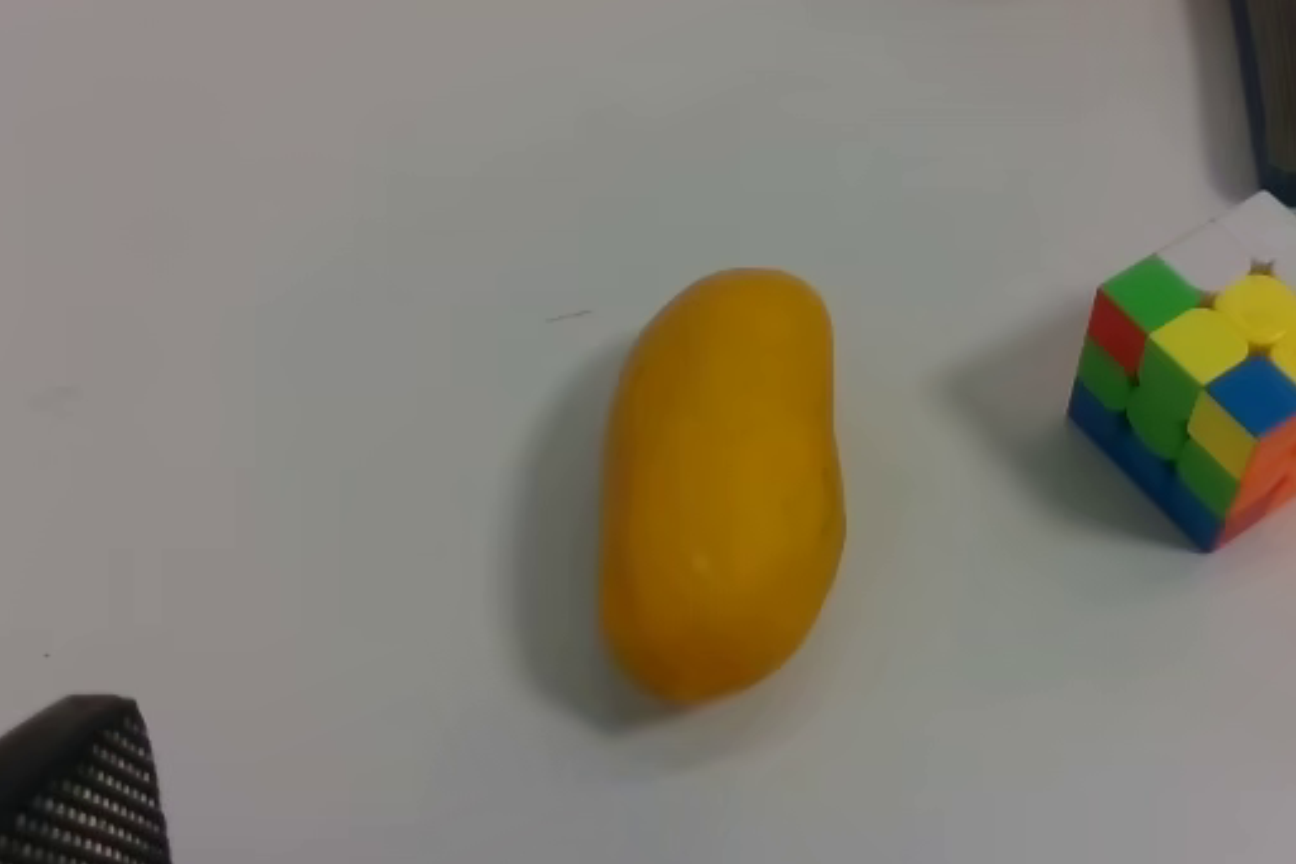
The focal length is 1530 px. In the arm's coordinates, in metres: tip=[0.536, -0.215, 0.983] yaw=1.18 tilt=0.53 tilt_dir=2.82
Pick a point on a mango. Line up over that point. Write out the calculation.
Mango: pixel (716, 483)
Going straight down, the gripper lands at: (760, 703)
Offset right in the image ≈ -0.009 m
Offset up in the image ≈ 0.042 m
Image right, in the arm's axes = (cos(yaw), sin(yaw)) = (cos(1.18), sin(1.18)) = (0.381, 0.925)
Image up, in the arm's axes = (-sin(yaw), cos(yaw)) = (-0.925, 0.381)
Move = offset right × image right + offset up × image up = -0.009 × (0.381, 0.925) + 0.042 × (-0.925, 0.381) = (-0.042, 0.008) m
Goal = tip + move = (0.536, -0.215) + (-0.042, 0.008) = (0.494, -0.207) m
Distance to move = √((-0.042)² + 0.008²) = 0.043 m
Lined up before the move (within 0.02 m)? 0.043 ≥ 0.02, so no
